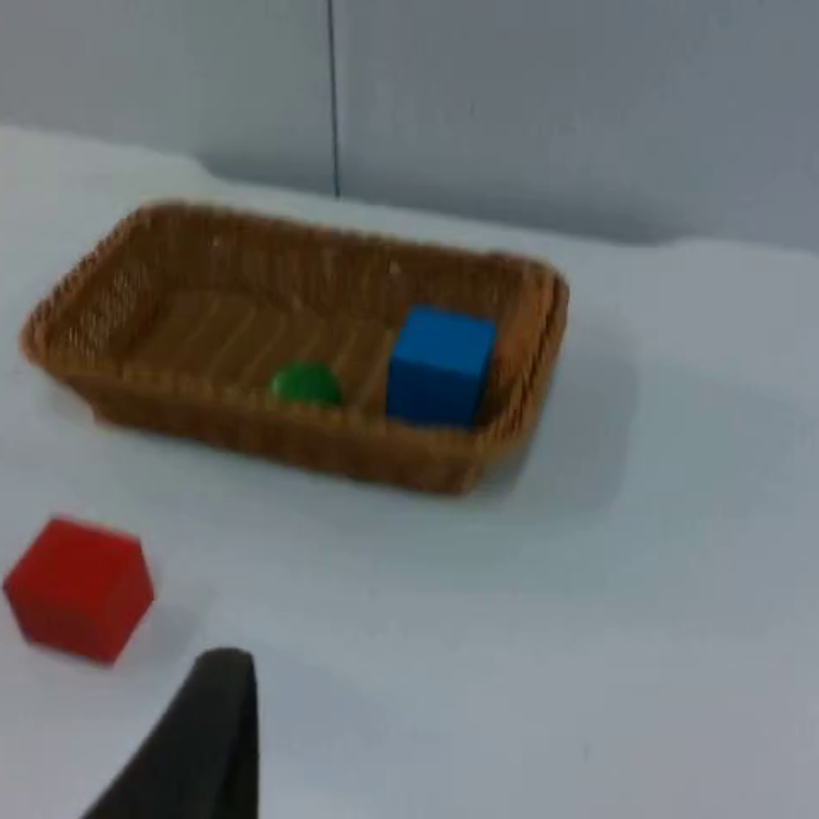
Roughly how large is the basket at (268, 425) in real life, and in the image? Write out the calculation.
Actual span ≈ 29.8 cm
Opposite edges: (38, 303), (548, 386)
Span in the image = √((548 - 38)² + (386 - 303)²) = 517 px
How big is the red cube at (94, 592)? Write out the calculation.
Actual span ≈ 6.9 cm
Opposite edges: (13, 568), (147, 609)
Span in the image = √((147 - 13)² + (609 - 568)²) = 140 px
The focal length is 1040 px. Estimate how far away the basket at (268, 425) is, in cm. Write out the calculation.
Distance = focal length × actual span / span in the image = 1040 × 29.8 / 517 = 59.9 cm
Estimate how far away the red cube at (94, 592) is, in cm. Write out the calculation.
Distance = focal length × actual span / span in the image = 1040 × 6.9 / 140 = 51.3 cm
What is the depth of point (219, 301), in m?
0.697
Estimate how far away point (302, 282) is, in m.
0.683
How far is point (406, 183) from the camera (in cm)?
82.5
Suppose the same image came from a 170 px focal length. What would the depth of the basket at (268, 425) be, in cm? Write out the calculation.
Distance = focal length × actual span / span in the image = 170 × 29.8 / 517 = 9.8 cm
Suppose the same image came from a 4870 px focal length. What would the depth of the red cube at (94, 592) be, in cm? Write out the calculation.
Distance = focal length × actual span / span in the image = 4870 × 6.9 / 140 = 240.0 cm
